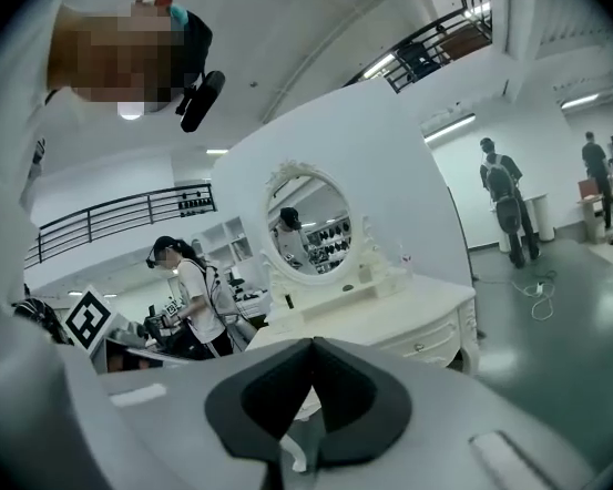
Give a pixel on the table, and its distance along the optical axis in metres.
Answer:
(401,310), 0.554 metres

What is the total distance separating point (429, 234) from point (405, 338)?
24.18 inches

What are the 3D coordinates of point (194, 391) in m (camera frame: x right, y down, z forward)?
(-0.043, 0.055, 0.043)

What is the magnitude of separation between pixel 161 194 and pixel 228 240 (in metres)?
2.757

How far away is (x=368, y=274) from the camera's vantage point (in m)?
0.783

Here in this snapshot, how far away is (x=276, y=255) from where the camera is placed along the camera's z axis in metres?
0.877

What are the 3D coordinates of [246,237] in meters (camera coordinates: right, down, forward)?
(-0.811, -0.102, 2.207)

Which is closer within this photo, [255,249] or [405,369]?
[405,369]

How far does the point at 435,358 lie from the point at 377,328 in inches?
10.03

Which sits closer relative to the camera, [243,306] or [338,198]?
[338,198]

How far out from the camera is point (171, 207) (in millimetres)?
3199

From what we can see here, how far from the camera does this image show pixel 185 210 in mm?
3359

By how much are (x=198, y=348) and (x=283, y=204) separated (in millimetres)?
1834

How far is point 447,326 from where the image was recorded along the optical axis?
1.400ft

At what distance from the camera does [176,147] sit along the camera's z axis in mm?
3583

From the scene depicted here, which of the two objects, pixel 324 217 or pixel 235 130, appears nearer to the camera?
pixel 324 217

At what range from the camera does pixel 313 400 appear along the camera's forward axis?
456 millimetres

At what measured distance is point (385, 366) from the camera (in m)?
0.062
